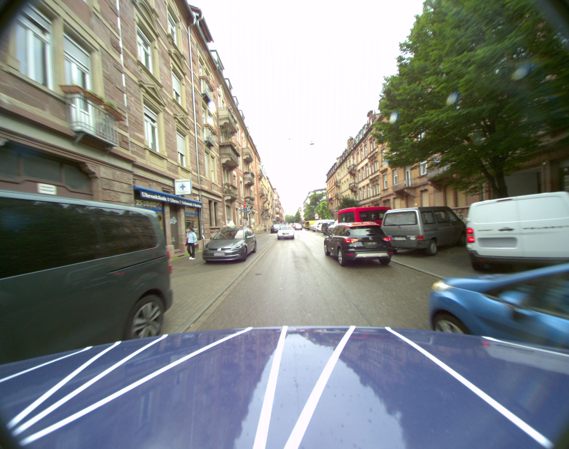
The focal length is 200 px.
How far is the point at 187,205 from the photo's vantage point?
11.3 meters

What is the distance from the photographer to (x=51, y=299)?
5.21 ft

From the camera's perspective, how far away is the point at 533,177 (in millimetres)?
13855

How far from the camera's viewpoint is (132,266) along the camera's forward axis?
2.45m

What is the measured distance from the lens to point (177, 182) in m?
10.2

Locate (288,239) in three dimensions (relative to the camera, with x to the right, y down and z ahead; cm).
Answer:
(26, 137, 2067)

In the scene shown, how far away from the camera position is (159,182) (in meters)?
9.26

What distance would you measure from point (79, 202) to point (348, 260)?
26.9ft

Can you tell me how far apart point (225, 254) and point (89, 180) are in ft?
15.3

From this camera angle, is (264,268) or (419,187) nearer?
(264,268)

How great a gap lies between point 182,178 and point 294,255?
7.67 m

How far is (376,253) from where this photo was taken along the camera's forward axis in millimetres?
6286

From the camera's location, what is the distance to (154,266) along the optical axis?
284cm

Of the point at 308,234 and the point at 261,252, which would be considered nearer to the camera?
the point at 261,252

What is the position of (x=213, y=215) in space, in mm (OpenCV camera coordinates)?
(-5480, -843, 15248)

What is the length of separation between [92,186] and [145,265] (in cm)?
550

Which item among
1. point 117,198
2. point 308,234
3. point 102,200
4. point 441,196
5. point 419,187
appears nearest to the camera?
point 102,200

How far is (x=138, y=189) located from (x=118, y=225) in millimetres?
6920

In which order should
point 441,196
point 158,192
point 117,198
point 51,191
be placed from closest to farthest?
point 51,191
point 117,198
point 158,192
point 441,196

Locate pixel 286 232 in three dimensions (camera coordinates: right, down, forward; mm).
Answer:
(104, 584, 20584)

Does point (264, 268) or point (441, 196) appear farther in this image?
point (441, 196)

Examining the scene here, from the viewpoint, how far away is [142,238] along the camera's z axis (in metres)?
2.74

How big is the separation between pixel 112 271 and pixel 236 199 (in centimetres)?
1893
